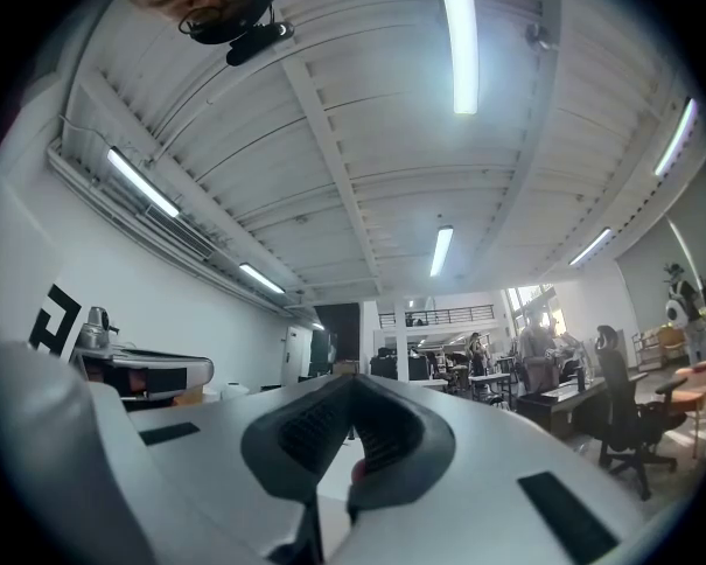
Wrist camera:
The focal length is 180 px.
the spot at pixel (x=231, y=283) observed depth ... 10.6 feet.
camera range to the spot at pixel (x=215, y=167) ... 4.8 feet.
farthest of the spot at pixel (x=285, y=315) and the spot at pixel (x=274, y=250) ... The spot at pixel (x=285, y=315).
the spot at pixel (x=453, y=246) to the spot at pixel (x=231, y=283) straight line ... 13.8 feet.
